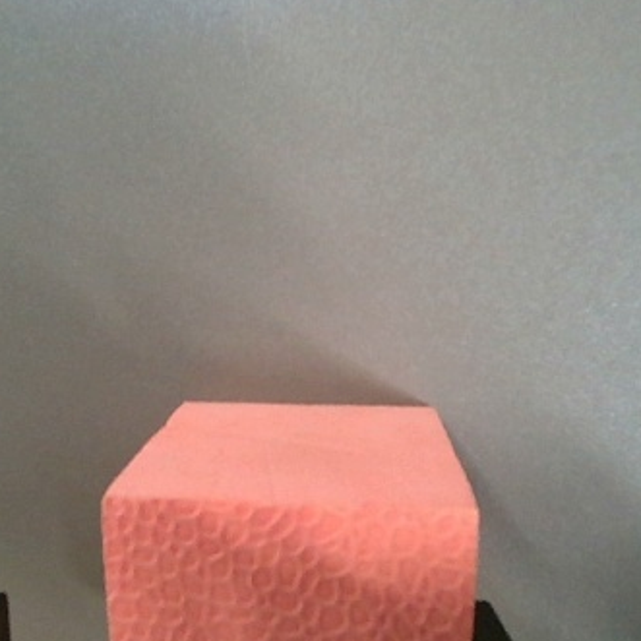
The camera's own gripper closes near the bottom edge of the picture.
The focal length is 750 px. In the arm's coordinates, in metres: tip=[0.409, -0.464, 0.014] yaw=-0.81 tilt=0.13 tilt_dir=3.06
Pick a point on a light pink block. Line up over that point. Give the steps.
Light pink block: pixel (293, 547)
Going straight down, the gripper lands at: (232, 636)
Offset right in the picture ≈ 0.018 m
Offset up in the picture ≈ 0.041 m
Picture right, in the arm's axes = (cos(yaw), sin(yaw)) = (cos(-0.81), sin(-0.81)) = (0.689, -0.724)
Picture up, in the arm's axes = (-sin(yaw), cos(yaw)) = (0.724, 0.689)
Move = offset right * picture right + offset up * picture up = 0.018 * (0.689, -0.724) + 0.041 * (0.724, 0.689) = (0.042, 0.015) m
New position = tip + move = (0.409, -0.464) + (0.042, 0.015) = (0.451, -0.449) m
Length of the move = sqrt(0.042^2 + 0.015^2) = 0.045 m
Already lined up (within 0.02 m)? 0.045 >= 0.02, so no
